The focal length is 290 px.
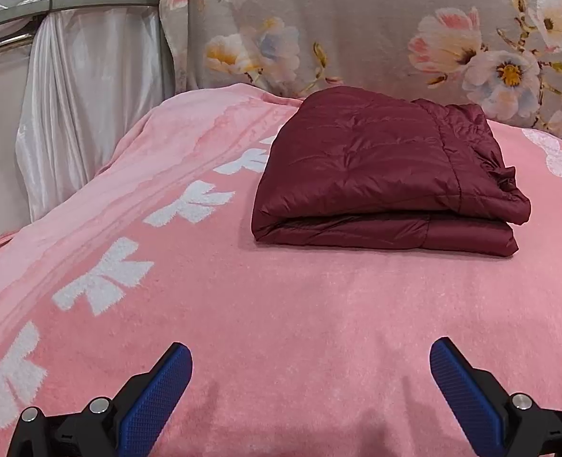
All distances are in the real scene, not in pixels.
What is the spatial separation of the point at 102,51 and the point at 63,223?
0.435m

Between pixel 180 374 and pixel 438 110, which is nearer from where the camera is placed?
pixel 180 374

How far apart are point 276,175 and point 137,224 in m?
0.195

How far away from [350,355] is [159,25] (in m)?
0.878

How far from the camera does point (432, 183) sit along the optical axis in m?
0.199

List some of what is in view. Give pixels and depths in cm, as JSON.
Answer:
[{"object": "floral-covered backrest", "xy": [404, 18], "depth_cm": 48.7}, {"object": "pink blanket", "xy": [309, 309], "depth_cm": 19.0}, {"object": "maroon puffer jacket", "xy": [385, 175], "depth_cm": 21.3}]

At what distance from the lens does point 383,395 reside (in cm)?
12.7

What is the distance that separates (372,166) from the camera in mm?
224

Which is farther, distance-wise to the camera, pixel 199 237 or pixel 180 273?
pixel 199 237

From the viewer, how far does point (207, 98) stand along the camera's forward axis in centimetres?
69.2

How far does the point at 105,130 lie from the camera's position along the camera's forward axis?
0.593 m

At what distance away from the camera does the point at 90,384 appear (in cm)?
14.6

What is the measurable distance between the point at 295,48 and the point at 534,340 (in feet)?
2.489

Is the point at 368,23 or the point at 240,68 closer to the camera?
the point at 368,23

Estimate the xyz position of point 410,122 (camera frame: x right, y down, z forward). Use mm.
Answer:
(131, -114, 269)

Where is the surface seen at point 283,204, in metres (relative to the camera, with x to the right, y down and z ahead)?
(0.002, -0.019, 0.236)

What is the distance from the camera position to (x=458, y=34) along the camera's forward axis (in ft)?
1.515

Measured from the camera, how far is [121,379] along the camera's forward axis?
0.496 feet
